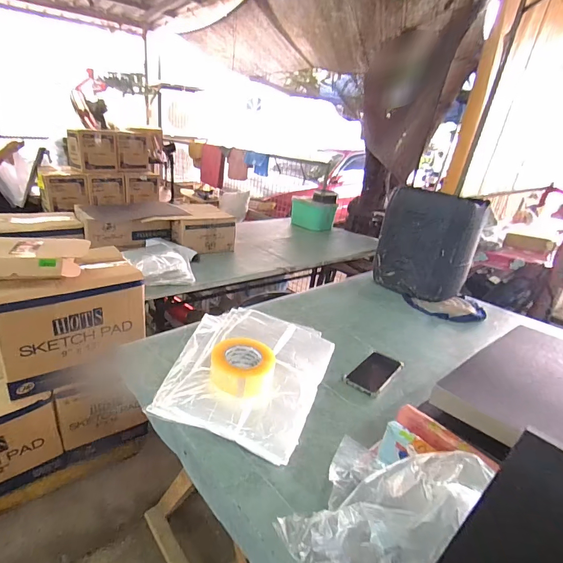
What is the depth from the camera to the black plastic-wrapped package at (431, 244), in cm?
127.3
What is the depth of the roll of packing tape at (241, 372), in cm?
73.7
